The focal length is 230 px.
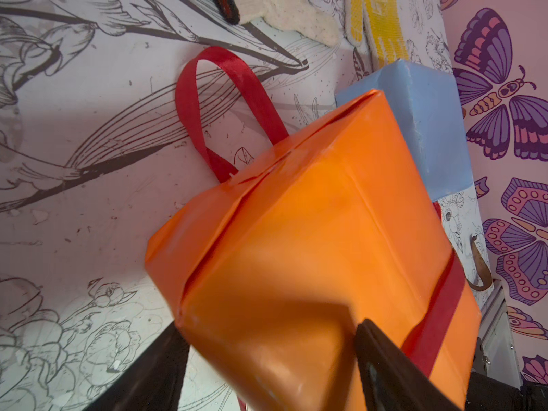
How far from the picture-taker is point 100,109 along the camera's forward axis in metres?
0.14

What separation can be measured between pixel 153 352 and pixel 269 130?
18.1 centimetres

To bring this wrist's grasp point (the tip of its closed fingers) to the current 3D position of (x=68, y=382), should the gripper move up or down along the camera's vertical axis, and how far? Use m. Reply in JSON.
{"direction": "down", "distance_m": 0.041}

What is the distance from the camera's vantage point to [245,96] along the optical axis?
0.20 m

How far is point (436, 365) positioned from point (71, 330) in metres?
0.20

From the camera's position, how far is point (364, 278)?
0.10m

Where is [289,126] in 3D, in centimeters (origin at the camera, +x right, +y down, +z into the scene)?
(1.6, -7.4, 23.1)

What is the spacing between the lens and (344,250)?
0.10 meters

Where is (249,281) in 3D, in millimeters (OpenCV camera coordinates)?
(-8, 22, 73)

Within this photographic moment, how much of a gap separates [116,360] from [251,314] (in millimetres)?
122

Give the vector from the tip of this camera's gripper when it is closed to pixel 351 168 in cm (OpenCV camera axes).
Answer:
(3.5, -6.4, 0.7)

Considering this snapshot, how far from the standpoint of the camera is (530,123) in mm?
463

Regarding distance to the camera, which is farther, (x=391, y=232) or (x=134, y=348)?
(x=134, y=348)

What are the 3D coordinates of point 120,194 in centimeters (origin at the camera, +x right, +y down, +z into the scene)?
(-9.8, -0.7, 14.7)

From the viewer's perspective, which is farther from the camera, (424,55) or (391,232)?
(424,55)

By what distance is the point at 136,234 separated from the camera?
0.15m

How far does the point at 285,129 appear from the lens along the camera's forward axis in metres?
0.22

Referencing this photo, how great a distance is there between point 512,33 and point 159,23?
66.7 centimetres

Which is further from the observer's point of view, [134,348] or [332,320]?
[134,348]

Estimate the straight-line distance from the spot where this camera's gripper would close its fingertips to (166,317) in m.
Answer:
0.10

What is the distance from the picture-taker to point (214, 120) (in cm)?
18.7

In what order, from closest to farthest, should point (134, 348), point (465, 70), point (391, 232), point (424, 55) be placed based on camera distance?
point (391, 232)
point (134, 348)
point (424, 55)
point (465, 70)

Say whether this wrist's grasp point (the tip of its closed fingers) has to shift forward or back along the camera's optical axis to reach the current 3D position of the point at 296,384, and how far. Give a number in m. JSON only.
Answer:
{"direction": "back", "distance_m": 0.018}

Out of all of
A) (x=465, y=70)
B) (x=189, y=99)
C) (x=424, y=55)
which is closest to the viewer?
(x=189, y=99)

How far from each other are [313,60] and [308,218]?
0.23 metres

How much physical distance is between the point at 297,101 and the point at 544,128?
55.1 centimetres

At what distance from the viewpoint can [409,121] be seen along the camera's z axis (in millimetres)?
214
